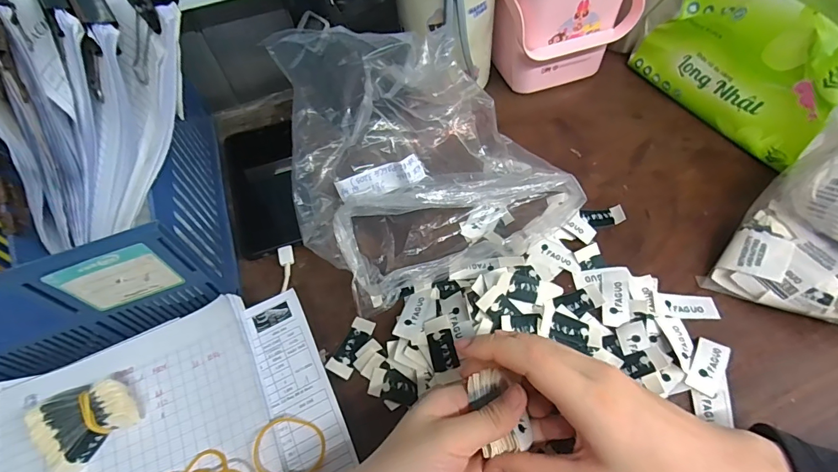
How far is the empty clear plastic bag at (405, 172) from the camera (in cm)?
35.2
